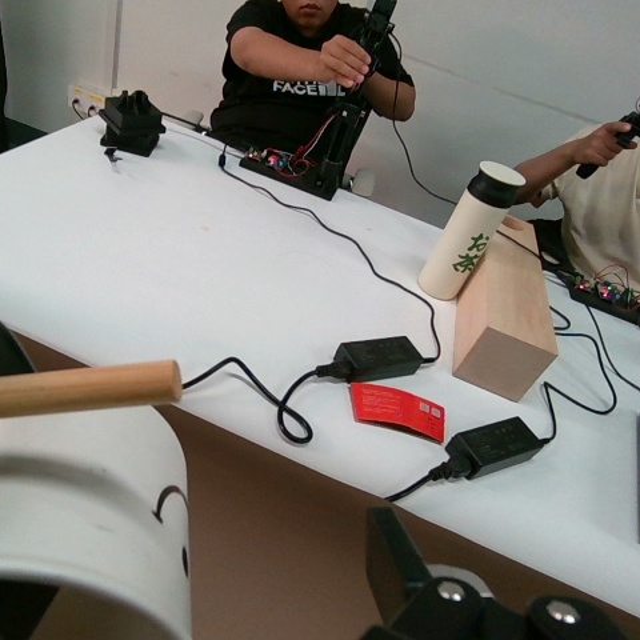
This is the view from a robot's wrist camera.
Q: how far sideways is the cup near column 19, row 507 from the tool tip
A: 0.043 m left
